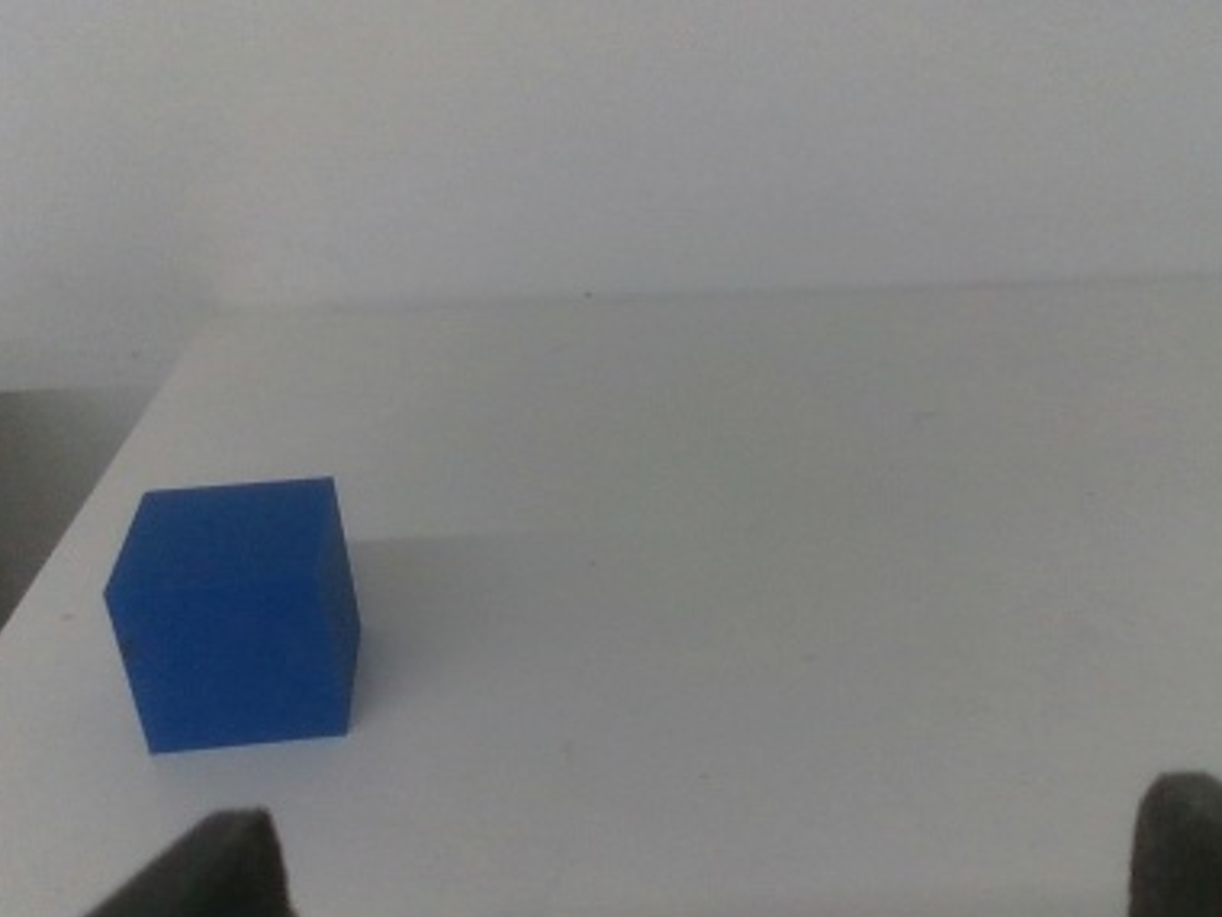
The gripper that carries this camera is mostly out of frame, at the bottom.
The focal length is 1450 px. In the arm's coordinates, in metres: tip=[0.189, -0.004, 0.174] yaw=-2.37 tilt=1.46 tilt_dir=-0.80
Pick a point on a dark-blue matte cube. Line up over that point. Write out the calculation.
Dark-blue matte cube: pixel (233, 596)
Where the gripper would land: below the picture
Offset right in the picture ~ -0.116 m
Offset up in the picture ~ 0.220 m
Picture right, in the arm's axes = (cos(yaw), sin(yaw)) = (cos(-2.37), sin(-2.37)) = (-0.717, -0.697)
Picture up, in the arm's axes = (-sin(yaw), cos(yaw)) = (0.697, -0.717)
Move = offset right * picture right + offset up * picture up = -0.116 * (-0.717, -0.697) + 0.220 * (0.697, -0.717) = (0.237, -0.077) m
Goal = tip + move = (0.189, -0.004) + (0.237, -0.077) = (0.426, -0.081) m
Distance to move = sqrt(0.237**2 + (-0.077)**2) = 0.249 m
Lined up before moving (within 0.02 m)? 0.249 >= 0.02, so no
